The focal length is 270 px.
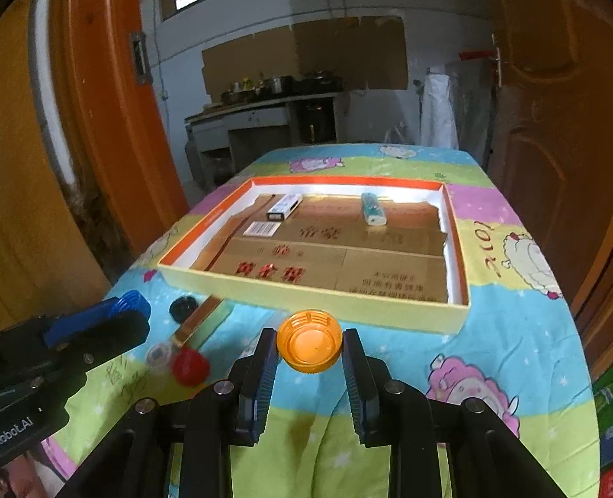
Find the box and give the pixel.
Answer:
(317,306)

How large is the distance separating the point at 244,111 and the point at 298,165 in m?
1.46

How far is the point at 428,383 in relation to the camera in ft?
0.50

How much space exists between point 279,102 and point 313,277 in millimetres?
1744

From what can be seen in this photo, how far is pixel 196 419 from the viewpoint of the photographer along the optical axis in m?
0.06

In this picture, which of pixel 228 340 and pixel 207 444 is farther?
pixel 228 340

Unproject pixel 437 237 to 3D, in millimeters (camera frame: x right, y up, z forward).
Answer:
(144, 15, 271)

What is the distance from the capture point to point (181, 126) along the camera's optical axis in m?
2.41

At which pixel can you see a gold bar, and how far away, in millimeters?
[200, 321], 210 millimeters

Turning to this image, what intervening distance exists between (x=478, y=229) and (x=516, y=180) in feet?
2.39

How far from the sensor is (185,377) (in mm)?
172

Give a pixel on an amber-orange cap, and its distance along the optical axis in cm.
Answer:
(309,341), 11.4 cm

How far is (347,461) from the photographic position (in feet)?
0.39

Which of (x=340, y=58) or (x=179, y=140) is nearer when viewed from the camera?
(x=340, y=58)

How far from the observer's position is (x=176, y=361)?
0.18 meters

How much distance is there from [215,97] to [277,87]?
35.14 inches

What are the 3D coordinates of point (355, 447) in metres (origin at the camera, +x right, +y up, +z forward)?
(0.029, -0.118, 0.126)

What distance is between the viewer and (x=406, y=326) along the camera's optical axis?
0.618ft

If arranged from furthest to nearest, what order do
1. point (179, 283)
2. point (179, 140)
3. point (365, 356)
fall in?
1. point (179, 140)
2. point (179, 283)
3. point (365, 356)

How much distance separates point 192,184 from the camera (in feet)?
8.48

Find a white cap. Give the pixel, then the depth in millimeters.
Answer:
(160,354), 189 millimeters

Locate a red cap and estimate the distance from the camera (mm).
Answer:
(190, 367), 178 mm
